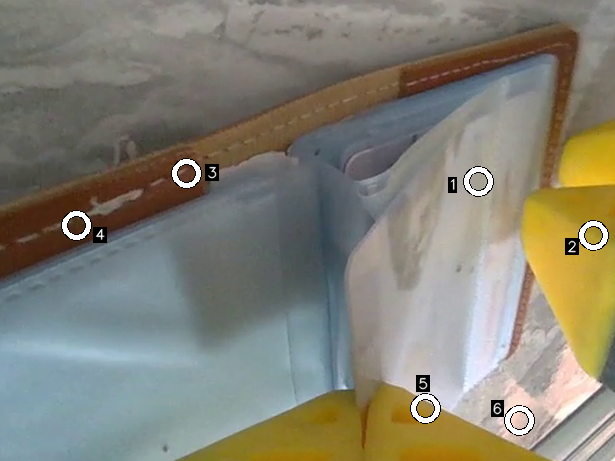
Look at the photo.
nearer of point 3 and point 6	Point 3.
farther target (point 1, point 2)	Point 1.
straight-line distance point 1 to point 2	1.2 inches.
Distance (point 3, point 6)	7.6 inches.
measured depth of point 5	3.2 inches.
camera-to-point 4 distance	3.0 inches.
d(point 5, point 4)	2.2 inches.
